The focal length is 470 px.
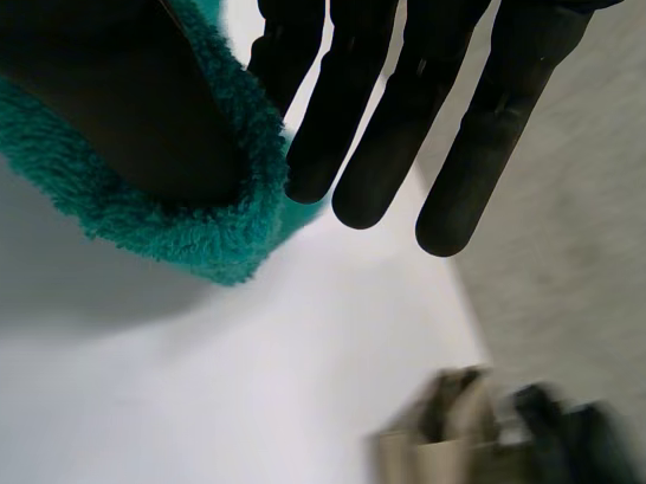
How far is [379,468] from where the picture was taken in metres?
0.31

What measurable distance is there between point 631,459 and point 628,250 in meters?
0.35

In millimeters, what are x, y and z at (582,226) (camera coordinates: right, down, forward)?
(321, -19, 590)

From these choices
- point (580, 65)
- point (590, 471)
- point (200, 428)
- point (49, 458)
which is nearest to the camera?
point (49, 458)

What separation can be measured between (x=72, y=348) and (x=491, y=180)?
145 millimetres

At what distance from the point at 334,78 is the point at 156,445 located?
0.478ft

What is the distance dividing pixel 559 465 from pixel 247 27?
1.139 feet

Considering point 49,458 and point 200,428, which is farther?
point 200,428

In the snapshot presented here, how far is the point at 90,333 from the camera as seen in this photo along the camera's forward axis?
6.43 inches

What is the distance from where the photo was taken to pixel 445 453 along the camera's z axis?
27.4cm

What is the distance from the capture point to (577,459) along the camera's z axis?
0.29 m

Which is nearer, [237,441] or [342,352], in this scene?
[237,441]

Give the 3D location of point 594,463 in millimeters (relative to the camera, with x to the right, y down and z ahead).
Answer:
(159, 130, 280)

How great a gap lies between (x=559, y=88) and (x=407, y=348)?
0.39m

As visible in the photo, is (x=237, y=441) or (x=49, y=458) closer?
(x=49, y=458)

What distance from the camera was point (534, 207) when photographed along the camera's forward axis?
610 mm

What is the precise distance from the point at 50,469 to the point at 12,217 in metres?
0.08

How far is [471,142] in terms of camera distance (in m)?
0.12

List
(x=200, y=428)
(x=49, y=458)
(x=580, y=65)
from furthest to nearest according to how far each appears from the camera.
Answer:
(x=580, y=65)
(x=200, y=428)
(x=49, y=458)

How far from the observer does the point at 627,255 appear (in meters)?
0.57

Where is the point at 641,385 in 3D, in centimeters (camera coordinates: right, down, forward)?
(39.2, 17.7, 58.9)

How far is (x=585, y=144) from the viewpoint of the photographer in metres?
0.57

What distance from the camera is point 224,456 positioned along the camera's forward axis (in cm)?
19.9
